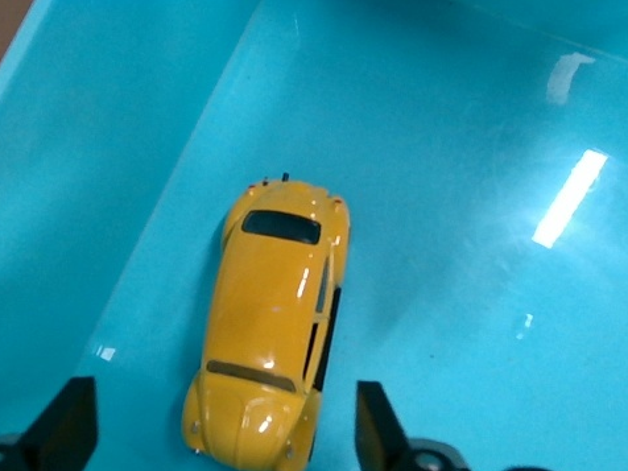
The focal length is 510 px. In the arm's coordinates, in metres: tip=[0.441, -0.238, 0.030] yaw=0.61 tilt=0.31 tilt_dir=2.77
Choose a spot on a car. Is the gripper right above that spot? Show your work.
Car: pixel (269, 335)
Spot straight below the gripper: (230, 396)
Error right in the picture ≈ 0.014 m
Error up in the picture ≈ 0.020 m
Picture right, in the arm's axes = (cos(yaw), sin(yaw)) = (cos(0.61), sin(0.61)) = (0.820, 0.573)
Picture up, in the arm's axes = (-sin(yaw), cos(yaw)) = (-0.573, 0.820)
Move = error right × picture right + error up × picture up = 0.014 × (0.820, 0.573) + 0.020 × (-0.573, 0.820) = (0.000, 0.024) m
Target = tip + move = (0.441, -0.238) + (0.000, 0.024) = (0.441, -0.214) m
Length of the move = √(0.000² + 0.024²) = 0.024 m
Lined up (within 0.02 m)? 0.024 ≥ 0.02, so no
